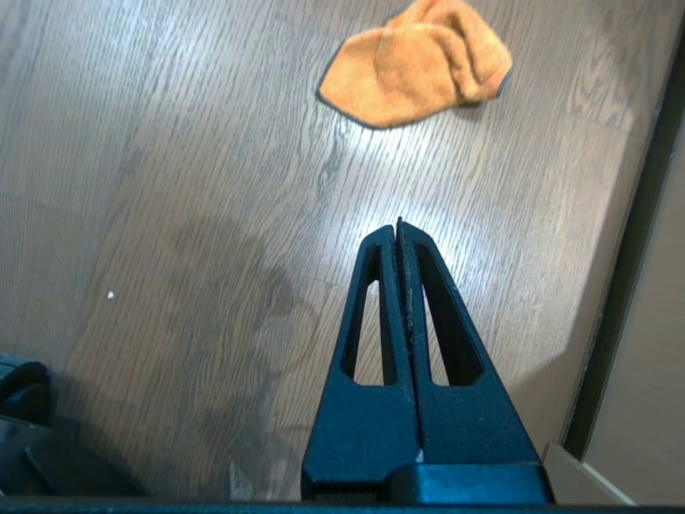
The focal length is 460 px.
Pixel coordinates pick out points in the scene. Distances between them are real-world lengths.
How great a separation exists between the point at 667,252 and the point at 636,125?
197mm

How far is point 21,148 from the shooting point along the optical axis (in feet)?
1.807

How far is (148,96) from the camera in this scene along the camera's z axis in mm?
556

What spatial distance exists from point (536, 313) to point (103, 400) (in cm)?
54.7

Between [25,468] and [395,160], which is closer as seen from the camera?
[25,468]

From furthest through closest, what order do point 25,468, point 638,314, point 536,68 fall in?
point 536,68
point 638,314
point 25,468

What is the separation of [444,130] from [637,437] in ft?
1.334

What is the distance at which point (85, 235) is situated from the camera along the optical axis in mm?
555

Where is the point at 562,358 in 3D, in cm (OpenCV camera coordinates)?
(28.6, 13.0, 58.5)

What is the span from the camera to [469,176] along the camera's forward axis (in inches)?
22.70

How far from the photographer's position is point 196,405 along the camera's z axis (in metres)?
0.563

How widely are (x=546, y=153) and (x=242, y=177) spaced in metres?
0.387

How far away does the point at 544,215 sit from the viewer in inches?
22.96

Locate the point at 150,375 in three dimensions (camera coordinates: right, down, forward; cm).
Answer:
(-23.1, 14.1, 56.0)

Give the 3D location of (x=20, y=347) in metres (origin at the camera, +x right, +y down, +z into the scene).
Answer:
(-0.382, 0.107, 0.553)

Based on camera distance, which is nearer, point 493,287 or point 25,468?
point 25,468

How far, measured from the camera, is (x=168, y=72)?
557mm

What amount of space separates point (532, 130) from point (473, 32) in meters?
0.144

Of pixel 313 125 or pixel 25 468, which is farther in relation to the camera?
pixel 313 125

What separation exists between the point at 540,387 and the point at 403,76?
1.405 feet

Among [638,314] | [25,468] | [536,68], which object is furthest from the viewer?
[536,68]

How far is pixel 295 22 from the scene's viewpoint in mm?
563

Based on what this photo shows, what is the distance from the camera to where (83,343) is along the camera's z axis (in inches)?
21.89
